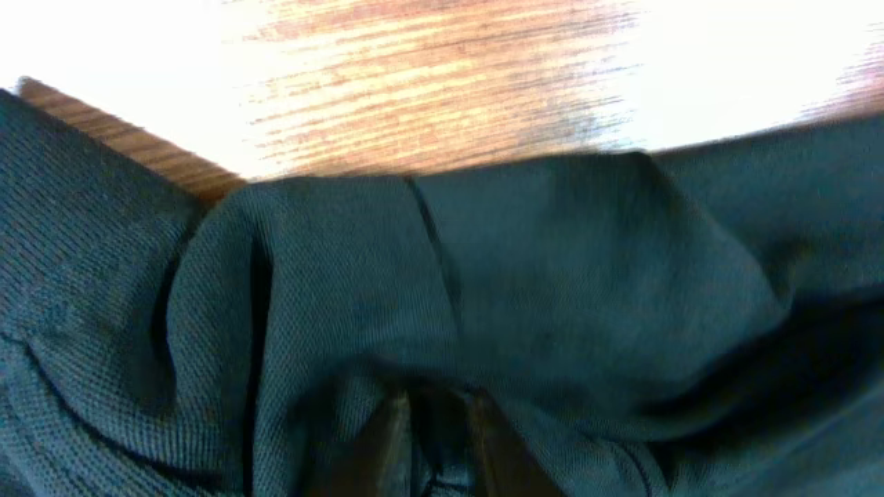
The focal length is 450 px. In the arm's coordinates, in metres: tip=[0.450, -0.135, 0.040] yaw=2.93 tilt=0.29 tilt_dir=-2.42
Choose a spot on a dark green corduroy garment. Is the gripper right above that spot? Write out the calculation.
Dark green corduroy garment: at (637, 291)
Spot straight below the gripper: (422, 353)
Offset right in the image ≈ 0.066 m
Offset up in the image ≈ 0.012 m
Image right, in the arm's axes = (cos(yaw), sin(yaw)) = (cos(2.93), sin(2.93)) = (-0.978, 0.210)
Image up, in the arm's axes = (-sin(yaw), cos(yaw)) = (-0.210, -0.978)
Move = offset right × image right + offset up × image up = 0.066 × (-0.978, 0.210) + 0.012 × (-0.210, -0.978) = (-0.067, 0.002) m
Target = tip + move = (0.450, -0.135) + (-0.067, 0.002) = (0.383, -0.133) m
Length of the move = √((-0.067)² + 0.002²) = 0.067 m
Lined up (within 0.02 m)? 0.067 ≥ 0.02, so no
